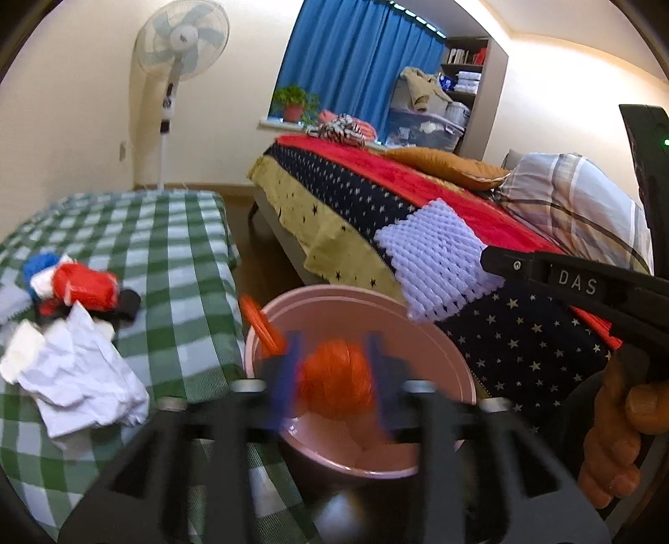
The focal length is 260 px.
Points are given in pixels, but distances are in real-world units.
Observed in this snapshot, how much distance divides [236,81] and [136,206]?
3.906 feet

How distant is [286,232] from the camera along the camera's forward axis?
0.771m

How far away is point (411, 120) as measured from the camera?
2006 millimetres

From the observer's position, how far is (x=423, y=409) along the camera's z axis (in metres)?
0.067

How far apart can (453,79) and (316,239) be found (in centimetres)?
281.9

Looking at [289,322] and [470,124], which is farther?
[470,124]

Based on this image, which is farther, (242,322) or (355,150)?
(355,150)

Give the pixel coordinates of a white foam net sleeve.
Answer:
[435,255]

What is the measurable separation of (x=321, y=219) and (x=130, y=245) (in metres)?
0.392

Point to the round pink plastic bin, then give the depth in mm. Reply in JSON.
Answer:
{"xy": [439, 335], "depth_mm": 313}

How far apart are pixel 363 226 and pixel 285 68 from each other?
2026 mm

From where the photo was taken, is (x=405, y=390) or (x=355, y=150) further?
(x=355, y=150)

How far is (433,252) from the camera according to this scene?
200 mm

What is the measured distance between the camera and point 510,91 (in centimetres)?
177.7

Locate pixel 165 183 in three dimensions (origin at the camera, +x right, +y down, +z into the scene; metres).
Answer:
(-0.991, -0.524, 1.207)

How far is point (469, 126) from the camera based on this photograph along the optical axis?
196.9 centimetres

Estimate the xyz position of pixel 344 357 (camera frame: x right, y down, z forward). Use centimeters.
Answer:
(0.5, 4.2, 12.5)

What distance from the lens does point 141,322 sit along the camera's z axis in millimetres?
187

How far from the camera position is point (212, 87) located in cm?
102.4
